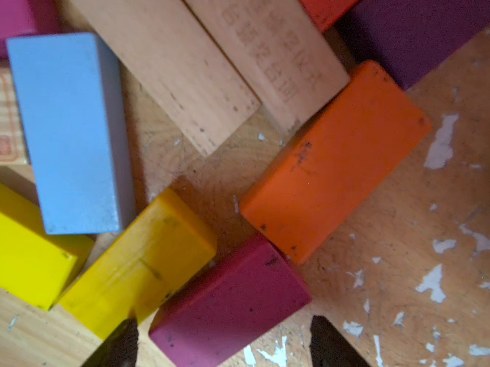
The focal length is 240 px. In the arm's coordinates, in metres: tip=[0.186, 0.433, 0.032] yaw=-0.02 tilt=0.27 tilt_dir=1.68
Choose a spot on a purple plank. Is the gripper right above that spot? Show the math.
Purple plank: pixel (413, 19)
Where the gripper would land: (227, 331)
Offset right in the image ≈ 0.054 m
Offset up in the image ≈ 0.100 m
Image right, in the arm's axes = (cos(yaw), sin(yaw)) = (cos(-0.02), sin(-0.02)) = (1.000, -0.020)
Image up, in the arm's axes = (-sin(yaw), cos(yaw)) = (0.020, 1.000)
Move = offset right × image right + offset up × image up = 0.054 × (1.000, -0.020) + 0.100 × (0.020, 1.000) = (0.056, 0.099) m
New position = tip + move = (0.186, 0.433) + (0.056, 0.099) = (0.242, 0.532) m
Length of the move = √(0.056² + 0.099²) = 0.114 m
Lined up (within 0.02 m)? 0.114 ≥ 0.02, so no
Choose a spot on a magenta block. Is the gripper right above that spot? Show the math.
Magenta block: pixel (253, 290)
Where the gripper would land: (227, 331)
Offset right in the image ≈ 0.010 m
Offset up in the image ≈ 0.018 m
Image right, in the arm's axes = (cos(yaw), sin(yaw)) = (cos(-0.02), sin(-0.02)) = (1.000, -0.020)
Image up, in the arm's axes = (-sin(yaw), cos(yaw)) = (0.020, 1.000)
Move = offset right × image right + offset up × image up = 0.010 × (1.000, -0.020) + 0.018 × (0.020, 1.000) = (0.010, 0.018) m
New position = tip + move = (0.186, 0.433) + (0.010, 0.018) = (0.196, 0.451) m
Length of the move = √(0.010² + 0.018²) = 0.021 m
Lined up (within 0.02 m)? 0.021 ≥ 0.02, so no
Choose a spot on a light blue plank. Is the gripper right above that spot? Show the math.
Light blue plank: pixel (67, 66)
Where the gripper would land: (227, 331)
Offset right in the image ≈ -0.049 m
Offset up in the image ≈ 0.088 m
Image right, in the arm's axes = (cos(yaw), sin(yaw)) = (cos(-0.02), sin(-0.02)) = (1.000, -0.020)
Image up, in the arm's axes = (-sin(yaw), cos(yaw)) = (0.020, 1.000)
Move = offset right × image right + offset up × image up = -0.049 × (1.000, -0.020) + 0.088 × (0.020, 1.000) = (-0.047, 0.089) m
New position = tip + move = (0.186, 0.433) + (-0.047, 0.089) = (0.139, 0.522) m
Length of the move = √((-0.047)² + 0.089²) = 0.101 m
Lined up (within 0.02 m)? 0.101 ≥ 0.02, so no
